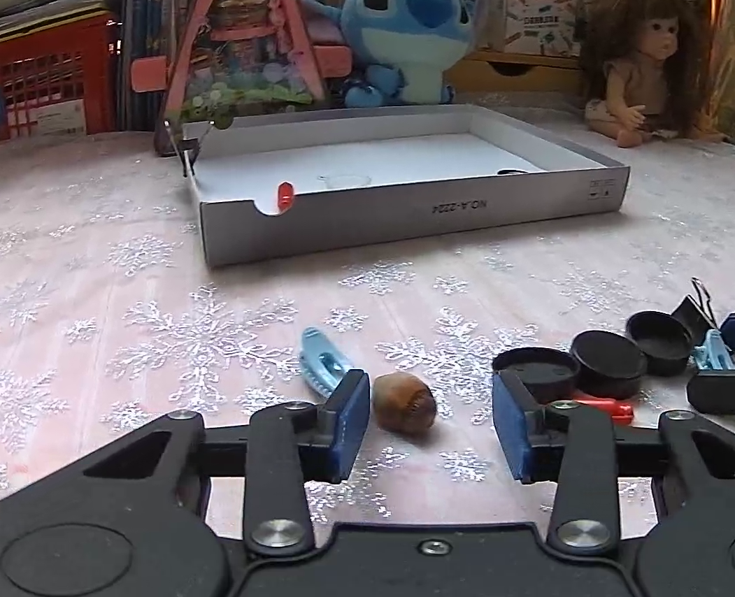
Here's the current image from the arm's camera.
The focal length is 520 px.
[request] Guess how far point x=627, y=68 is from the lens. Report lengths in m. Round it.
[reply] roughly 0.58 m
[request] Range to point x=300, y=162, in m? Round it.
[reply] roughly 0.43 m
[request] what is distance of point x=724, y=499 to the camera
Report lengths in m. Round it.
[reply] roughly 0.06 m
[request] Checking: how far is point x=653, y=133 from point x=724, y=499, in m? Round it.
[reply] roughly 0.67 m
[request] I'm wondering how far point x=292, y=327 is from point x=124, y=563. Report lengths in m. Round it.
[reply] roughly 0.17 m
